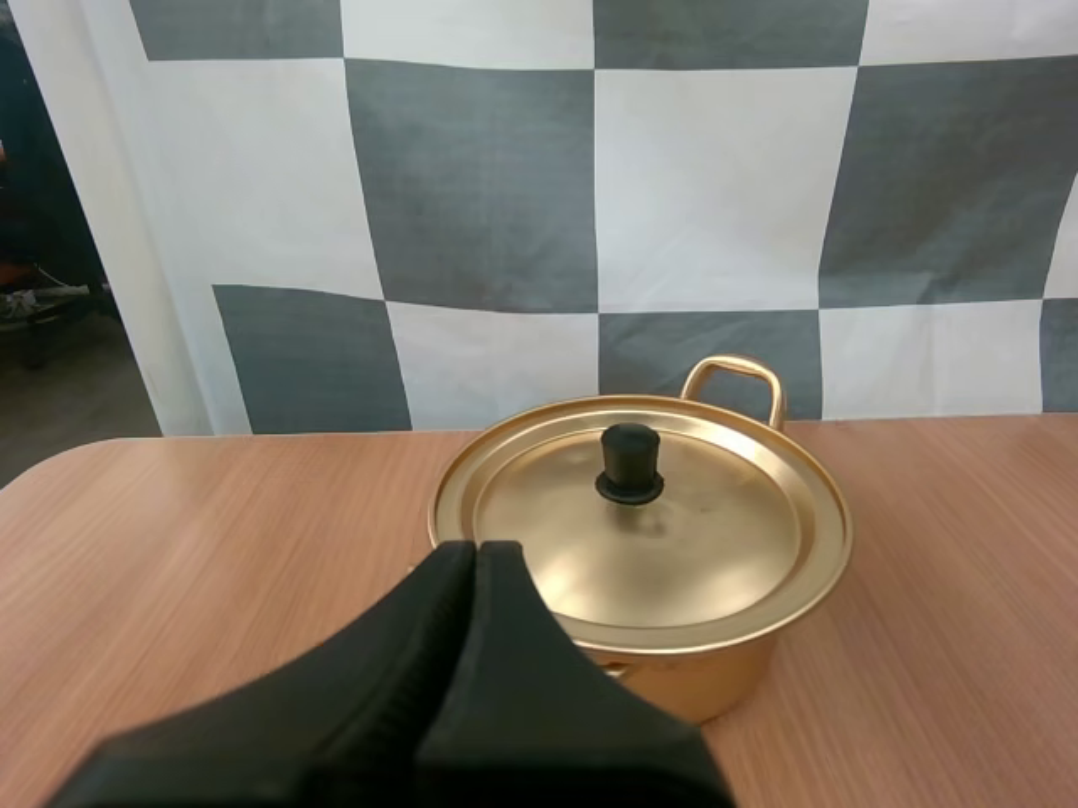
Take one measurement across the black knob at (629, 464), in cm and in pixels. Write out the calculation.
Actual span ≈ 3.2 cm
Opposite edges: (629, 423), (629, 504)
Apparent span = 504 - 423 = 81 px
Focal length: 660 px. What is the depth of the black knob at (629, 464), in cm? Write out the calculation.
Distance = focal length · actual span / apparent span = 660 · 3.2 / 81 = 26.1 cm
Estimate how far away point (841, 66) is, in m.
0.383
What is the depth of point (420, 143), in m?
0.419
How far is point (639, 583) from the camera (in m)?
0.228
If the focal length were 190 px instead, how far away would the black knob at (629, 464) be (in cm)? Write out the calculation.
Distance = focal length · actual span / apparent span = 190 · 3.2 / 81 = 7.5 cm
